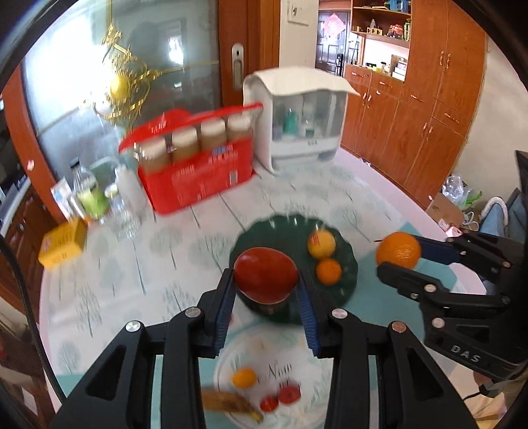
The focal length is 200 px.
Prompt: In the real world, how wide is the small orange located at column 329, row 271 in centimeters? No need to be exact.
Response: 5

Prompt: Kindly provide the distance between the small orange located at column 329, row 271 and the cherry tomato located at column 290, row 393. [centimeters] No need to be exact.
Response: 21

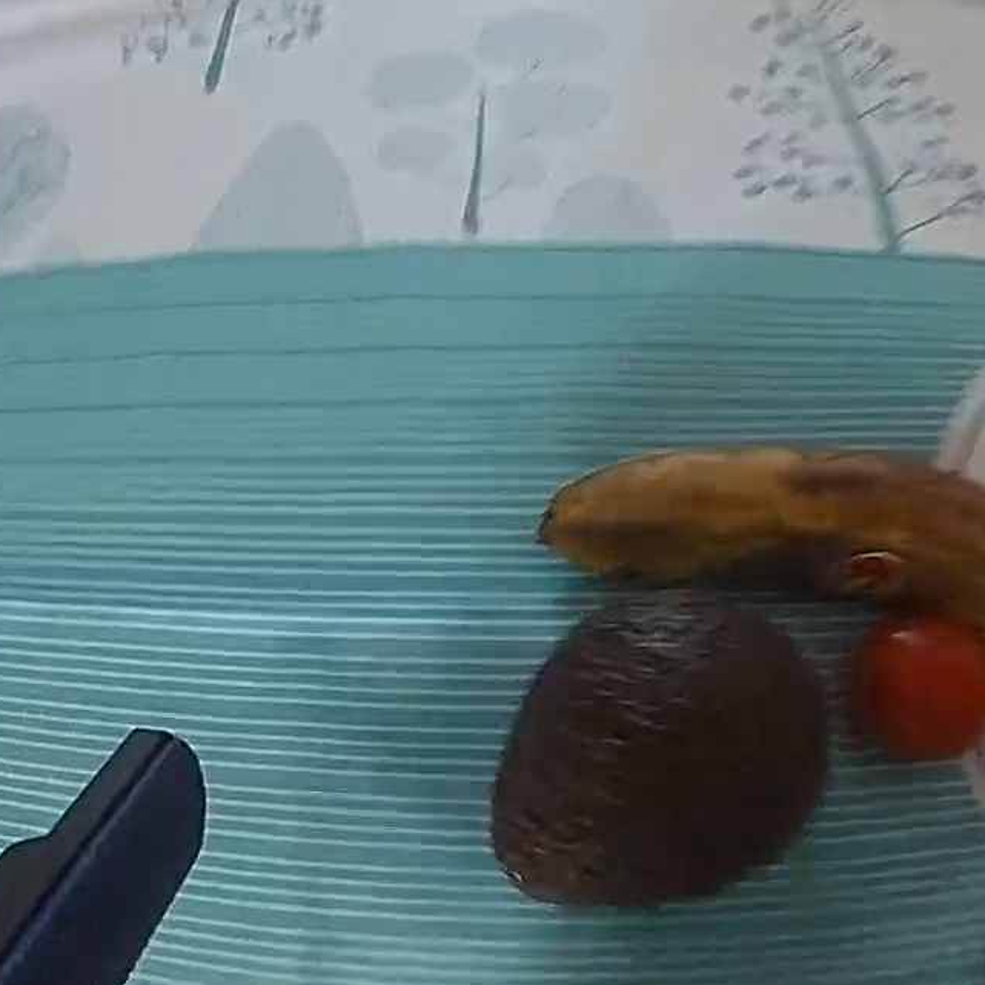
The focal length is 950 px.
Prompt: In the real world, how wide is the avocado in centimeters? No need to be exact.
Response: 6

